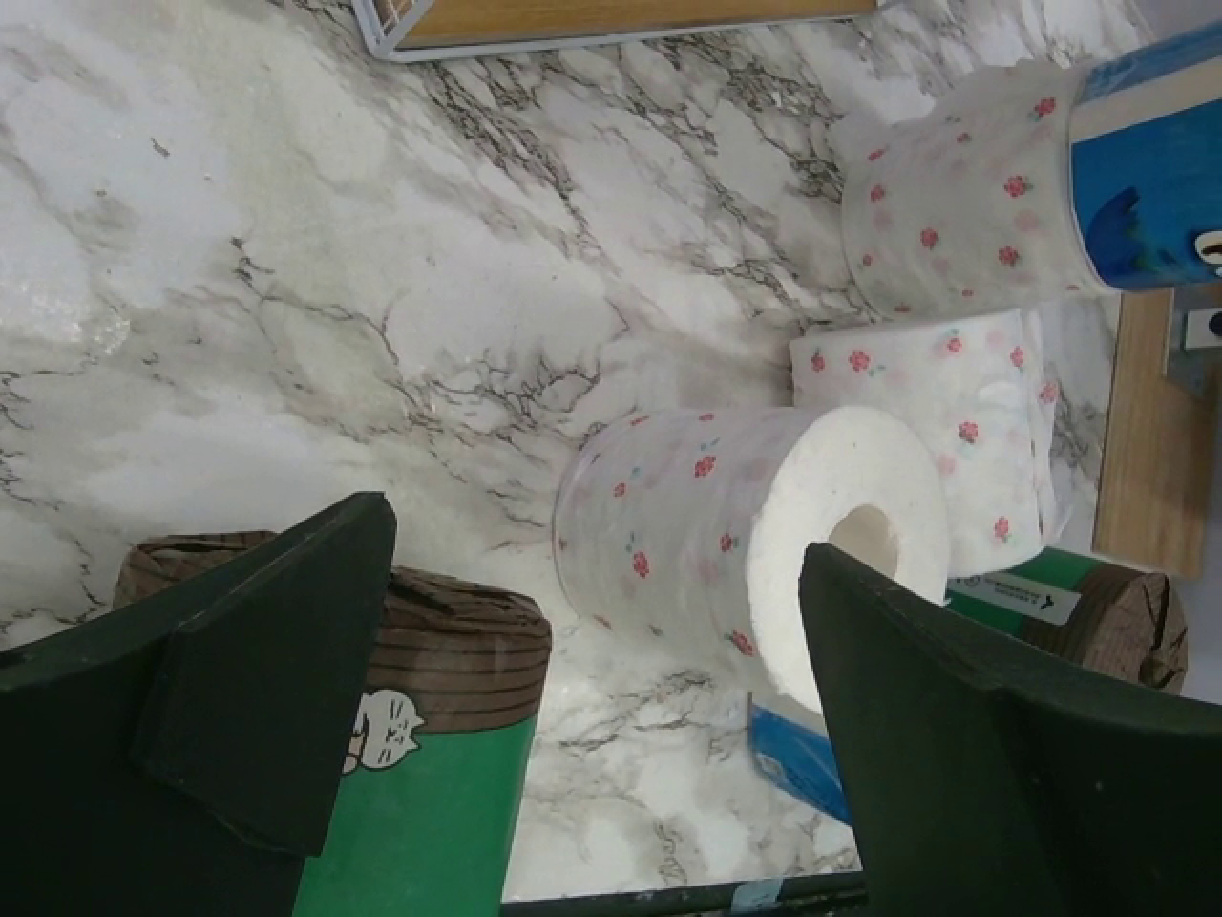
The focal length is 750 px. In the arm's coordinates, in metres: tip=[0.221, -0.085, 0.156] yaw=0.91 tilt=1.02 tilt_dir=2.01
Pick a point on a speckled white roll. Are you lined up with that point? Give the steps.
Speckled white roll: at (736, 545)
Where the gripper would land if lowered vertically: (357, 516)
Error right in the image ~ 0.083 m
Error up in the image ~ -0.007 m
Image right, in the arm's axes = (cos(yaw), sin(yaw)) = (cos(0.91), sin(0.91)) = (0.614, 0.790)
Image up, in the arm's axes = (-sin(yaw), cos(yaw)) = (-0.790, 0.614)
Move = error right * image right + error up * image up = 0.083 * (0.614, 0.790) + (-0.007) * (-0.790, 0.614) = (0.056, 0.061) m
New position = tip + move = (0.221, -0.085) + (0.056, 0.061) = (0.277, -0.024) m
Length of the move = sqrt(0.056**2 + 0.061**2) = 0.083 m
Lined up (within 0.02 m)? 0.083 >= 0.02, so no
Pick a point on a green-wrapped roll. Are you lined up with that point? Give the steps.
Green-wrapped roll: at (411, 822)
Where the gripper would land if lowered vertically: (357, 516)
Error right in the image ~ -0.019 m, after correcting for the viewing angle (in raw pixels, the point is right of the landing spot)
Error up in the image ~ -0.065 m
Image right, in the arm's axes = (cos(yaw), sin(yaw)) = (cos(0.91), sin(0.91)) = (0.614, 0.790)
Image up, in the arm's axes = (-sin(yaw), cos(yaw)) = (-0.790, 0.614)
Move = error right * image right + error up * image up = -0.019 * (0.614, 0.790) + (-0.065) * (-0.790, 0.614) = (0.040, -0.055) m
New position = tip + move = (0.221, -0.085) + (0.040, -0.055) = (0.261, -0.140) m
Length of the move = sqrt(0.040**2 + (-0.055)**2) = 0.068 m
Lined up (within 0.02 m)? 0.068 >= 0.02, so no
